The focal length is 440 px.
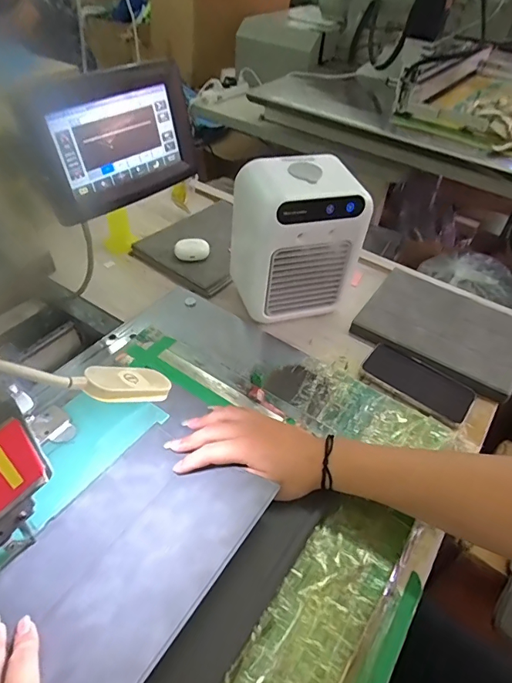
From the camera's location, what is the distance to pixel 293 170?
56.7 cm

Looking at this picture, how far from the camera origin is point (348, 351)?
0.650 metres

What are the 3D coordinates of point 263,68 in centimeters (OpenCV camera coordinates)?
(2.8, -103.0, 167.0)

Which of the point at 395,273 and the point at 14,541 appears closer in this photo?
the point at 14,541

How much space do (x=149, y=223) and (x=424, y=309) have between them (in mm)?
521

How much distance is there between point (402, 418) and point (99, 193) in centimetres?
45.5

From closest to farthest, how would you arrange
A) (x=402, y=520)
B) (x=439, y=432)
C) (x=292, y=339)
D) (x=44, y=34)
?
(x=402, y=520), (x=439, y=432), (x=292, y=339), (x=44, y=34)

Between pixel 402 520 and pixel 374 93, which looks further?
pixel 374 93

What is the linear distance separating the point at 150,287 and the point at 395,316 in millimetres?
387

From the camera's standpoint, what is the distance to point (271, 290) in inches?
24.31

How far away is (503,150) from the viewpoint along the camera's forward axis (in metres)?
1.187

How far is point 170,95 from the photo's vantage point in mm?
539

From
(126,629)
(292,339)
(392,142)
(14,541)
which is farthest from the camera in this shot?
(392,142)

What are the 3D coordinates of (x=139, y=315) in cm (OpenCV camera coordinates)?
(-17.5, -3.9, 66.2)

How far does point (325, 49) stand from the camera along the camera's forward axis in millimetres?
1669

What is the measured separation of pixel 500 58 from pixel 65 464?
6.740ft

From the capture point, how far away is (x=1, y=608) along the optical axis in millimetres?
382

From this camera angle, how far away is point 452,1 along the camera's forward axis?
1.162 metres

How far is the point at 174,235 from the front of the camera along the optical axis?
2.643ft

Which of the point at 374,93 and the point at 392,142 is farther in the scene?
the point at 374,93

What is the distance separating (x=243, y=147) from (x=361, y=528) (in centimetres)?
177.0

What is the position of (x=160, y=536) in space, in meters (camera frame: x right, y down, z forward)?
(-0.090, 0.183, 0.416)

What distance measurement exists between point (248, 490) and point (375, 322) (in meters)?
0.338
